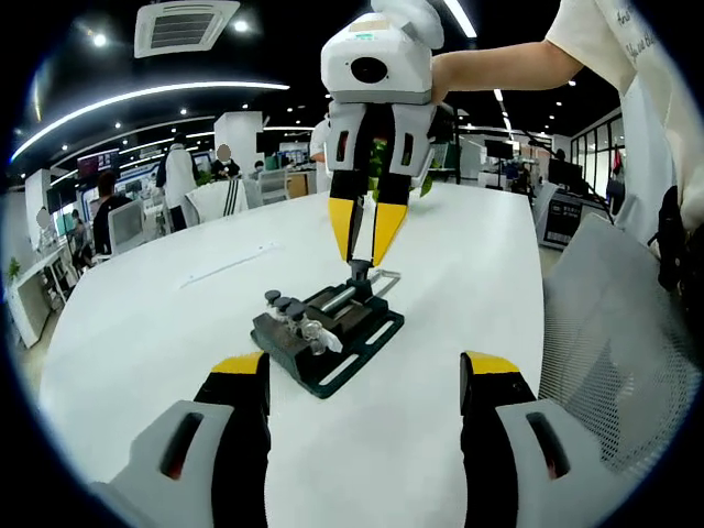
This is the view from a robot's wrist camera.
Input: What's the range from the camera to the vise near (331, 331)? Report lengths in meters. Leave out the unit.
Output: 0.219
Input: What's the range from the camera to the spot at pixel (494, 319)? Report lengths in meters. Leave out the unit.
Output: 0.272
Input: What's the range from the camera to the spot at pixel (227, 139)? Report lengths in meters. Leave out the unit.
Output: 3.573
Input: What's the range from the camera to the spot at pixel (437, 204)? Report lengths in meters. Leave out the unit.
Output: 1.002
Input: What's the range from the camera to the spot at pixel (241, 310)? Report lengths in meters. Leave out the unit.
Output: 0.312
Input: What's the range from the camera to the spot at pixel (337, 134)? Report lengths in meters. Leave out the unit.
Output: 0.167
